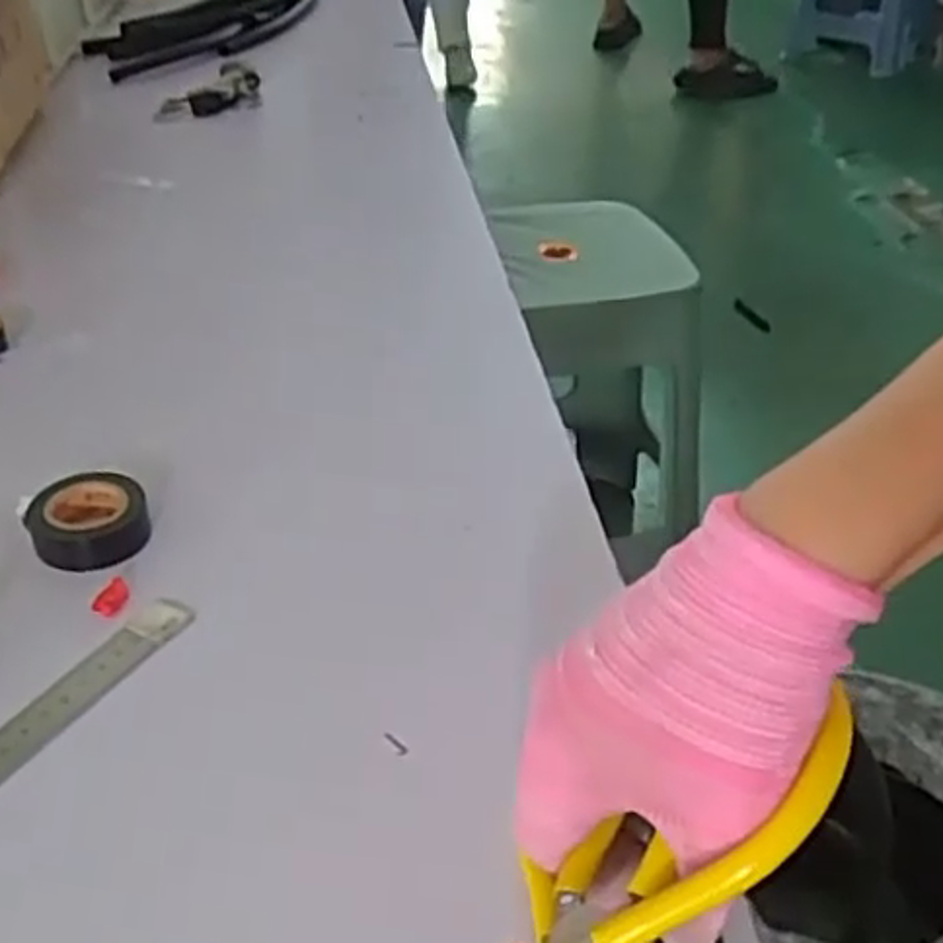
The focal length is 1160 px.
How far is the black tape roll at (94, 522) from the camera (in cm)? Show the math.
Endpoints: (22, 521), (150, 521)
Actual size: about 5.8 cm
Size in the image = 150 - 22 = 128 px
Distance from the camera = focal length * actual size / size in the image = 1160 * 5.8 / 128 = 52.6 cm
